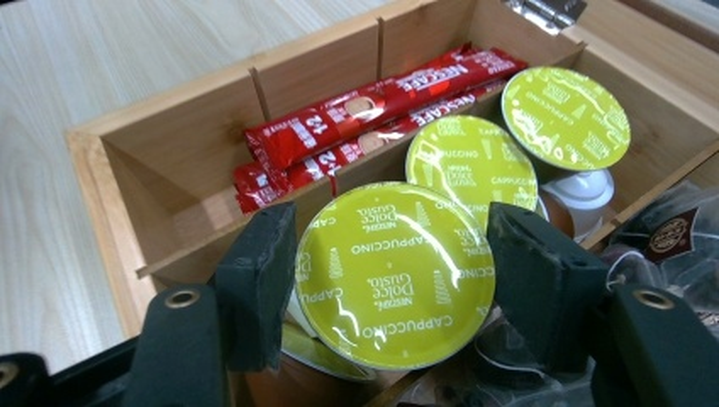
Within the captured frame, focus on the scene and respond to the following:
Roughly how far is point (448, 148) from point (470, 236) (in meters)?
0.062

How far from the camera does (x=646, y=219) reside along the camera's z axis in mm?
157

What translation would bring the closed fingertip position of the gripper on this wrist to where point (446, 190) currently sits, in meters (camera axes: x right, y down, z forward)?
(0.023, -0.011, 0.022)

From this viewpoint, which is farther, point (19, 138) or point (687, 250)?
point (19, 138)

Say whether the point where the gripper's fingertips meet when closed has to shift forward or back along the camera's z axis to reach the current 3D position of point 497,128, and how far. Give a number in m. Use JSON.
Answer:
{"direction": "forward", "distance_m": 0.037}

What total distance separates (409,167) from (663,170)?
12.3cm

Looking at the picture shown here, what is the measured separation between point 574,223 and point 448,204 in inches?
4.29

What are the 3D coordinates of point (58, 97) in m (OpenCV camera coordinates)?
(-0.218, -0.077, 0.265)

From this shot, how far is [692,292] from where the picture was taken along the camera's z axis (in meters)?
0.124

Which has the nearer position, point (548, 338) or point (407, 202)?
point (548, 338)

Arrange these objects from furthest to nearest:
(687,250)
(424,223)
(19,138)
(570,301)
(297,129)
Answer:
(19,138) → (297,129) → (687,250) → (424,223) → (570,301)

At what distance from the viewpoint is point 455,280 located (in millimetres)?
81

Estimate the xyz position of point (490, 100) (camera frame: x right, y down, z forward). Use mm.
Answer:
(56, -44, 157)

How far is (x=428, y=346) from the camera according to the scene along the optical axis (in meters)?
0.075

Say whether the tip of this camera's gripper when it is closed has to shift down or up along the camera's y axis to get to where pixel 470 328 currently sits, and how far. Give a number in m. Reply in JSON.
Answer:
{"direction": "down", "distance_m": 0.020}

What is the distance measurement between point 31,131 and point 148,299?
222 mm

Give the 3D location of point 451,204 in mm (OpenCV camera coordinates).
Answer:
(23, 0, 92)

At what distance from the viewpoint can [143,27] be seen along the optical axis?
30.8 cm

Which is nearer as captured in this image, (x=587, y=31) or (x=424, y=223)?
(x=424, y=223)

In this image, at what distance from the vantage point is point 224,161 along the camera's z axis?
0.194 meters

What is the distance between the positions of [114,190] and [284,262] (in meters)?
0.092

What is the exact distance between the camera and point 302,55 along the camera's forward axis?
0.172 m

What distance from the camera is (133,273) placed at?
116 millimetres

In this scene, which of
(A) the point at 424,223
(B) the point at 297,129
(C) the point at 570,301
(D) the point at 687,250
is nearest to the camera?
(C) the point at 570,301

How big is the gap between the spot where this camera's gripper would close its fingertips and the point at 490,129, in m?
0.067

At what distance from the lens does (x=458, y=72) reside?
7.49 inches

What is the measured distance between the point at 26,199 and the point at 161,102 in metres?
0.138
